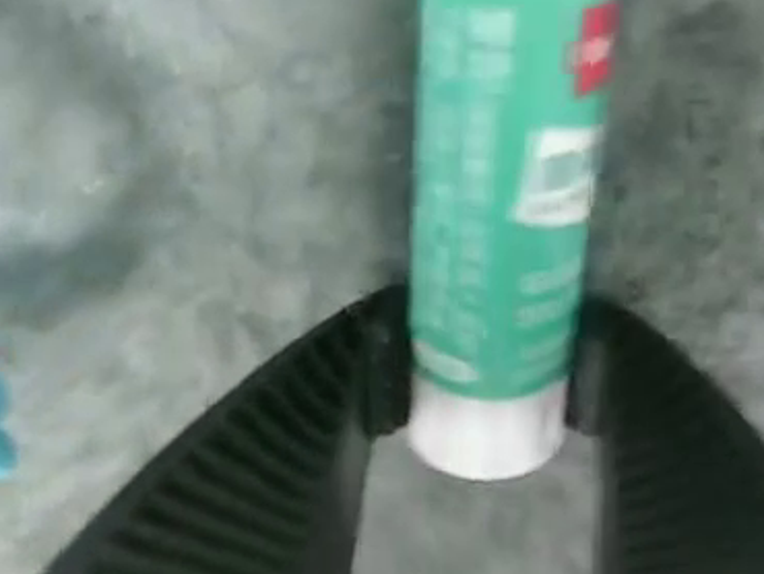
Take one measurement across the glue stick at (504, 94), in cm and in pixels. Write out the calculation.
True span ≈ 1.9 cm
Edge pixels: (420, 89), (606, 100)
Span in the image = sqrt((606 - 420)^2 + (100 - 89)^2) = 186 px
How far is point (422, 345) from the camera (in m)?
0.115
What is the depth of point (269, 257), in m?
0.123
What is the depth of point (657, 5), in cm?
10.7
